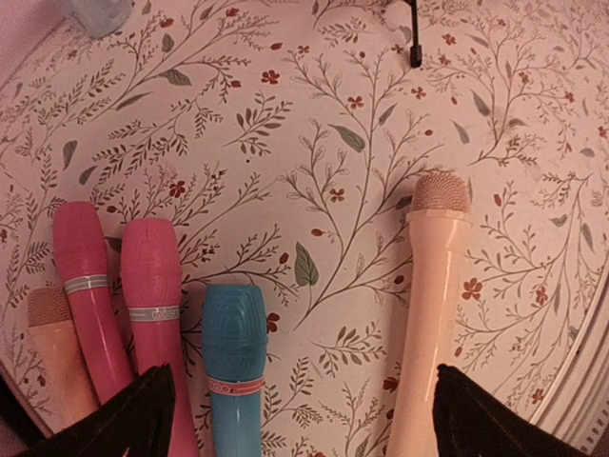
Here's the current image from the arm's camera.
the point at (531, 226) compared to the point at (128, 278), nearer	The point at (128, 278)
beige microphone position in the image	(428, 306)
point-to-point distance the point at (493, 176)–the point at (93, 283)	33.7 centimetres
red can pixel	No red can in view
